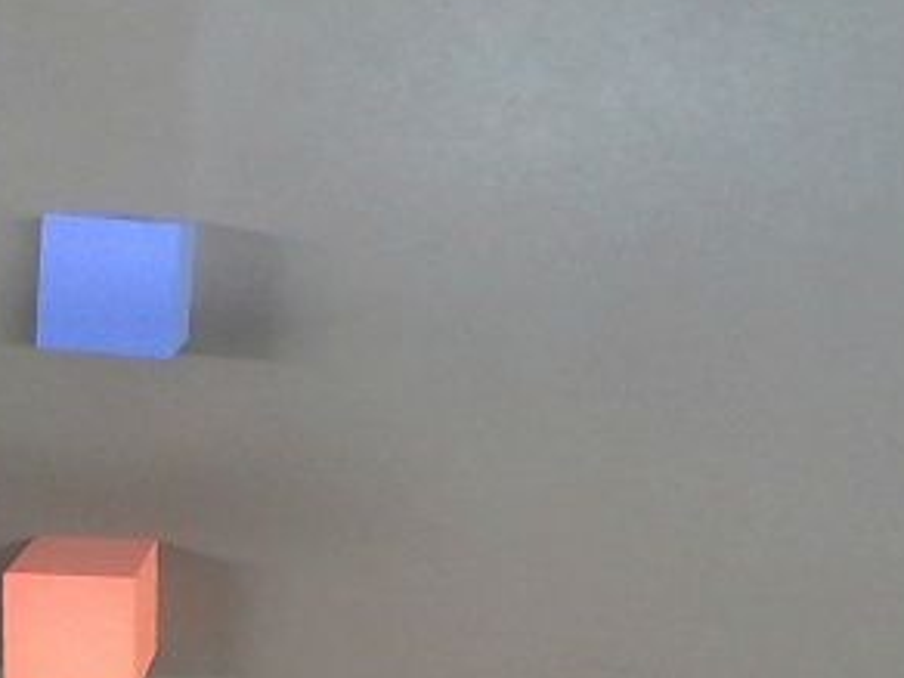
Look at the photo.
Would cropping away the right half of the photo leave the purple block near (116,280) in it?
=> Yes
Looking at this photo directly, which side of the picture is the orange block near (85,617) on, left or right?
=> Left
